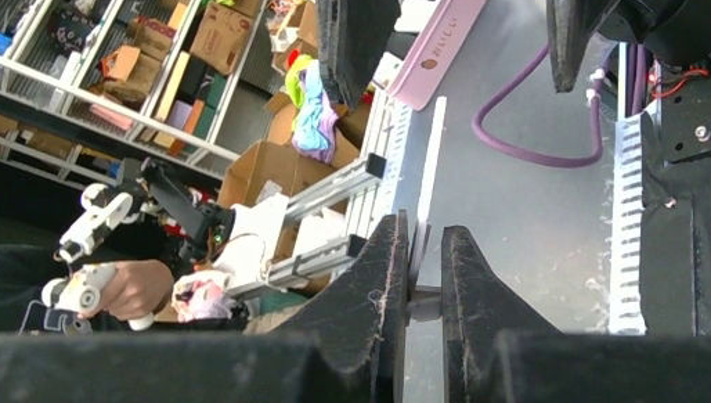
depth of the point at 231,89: 4.0 meters.
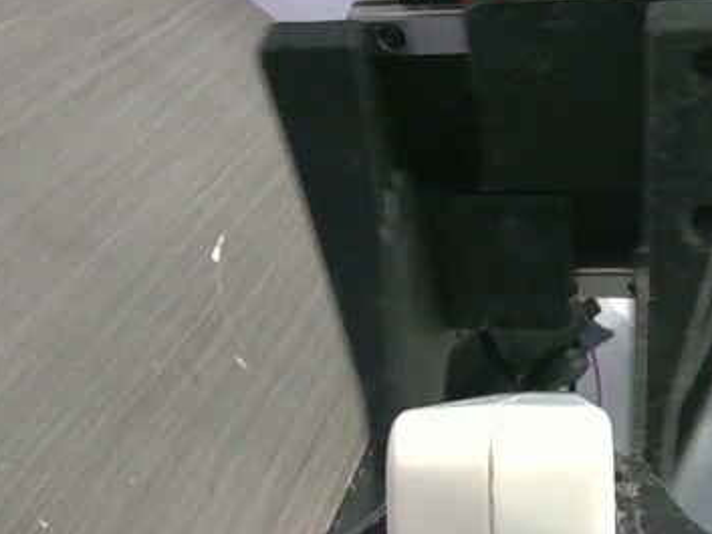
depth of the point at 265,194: 0.7 meters.
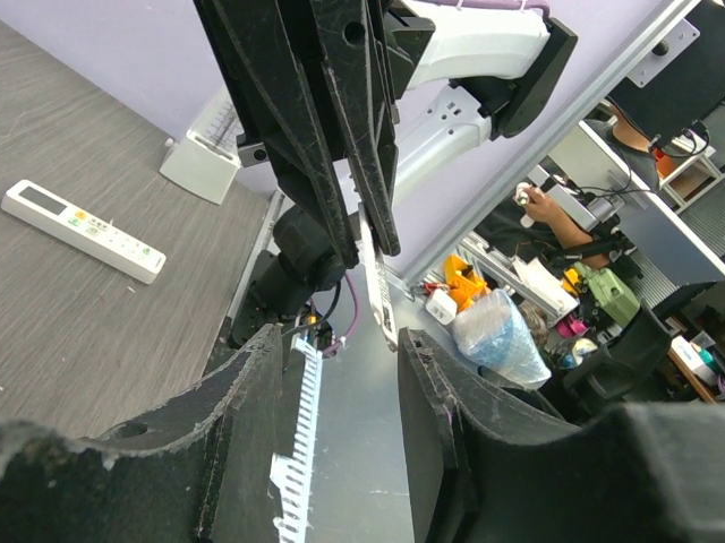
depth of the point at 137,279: 0.5 meters.
